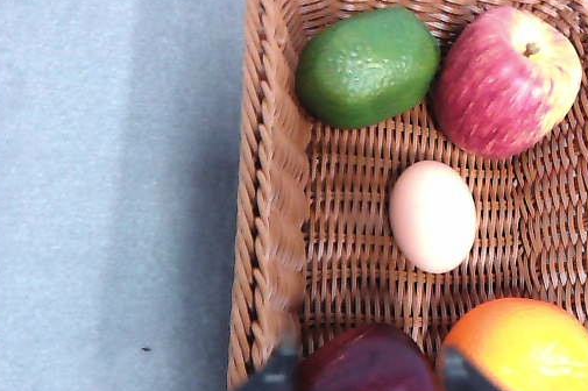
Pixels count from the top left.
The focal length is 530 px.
A grasp on the egg seen at (434,217) requires a jaw opening of about 4.3 centimetres.
The green fruit seen at (367,64) has a width of 5.2 centimetres.
The maximum extent of the green fruit seen at (367,64) is roughly 8.0 centimetres.
In this image, the depth of the apple seen at (507,80) is roughly 25.5 centimetres.
The camera is separated from the orange seen at (530,367) by 22.5 centimetres.
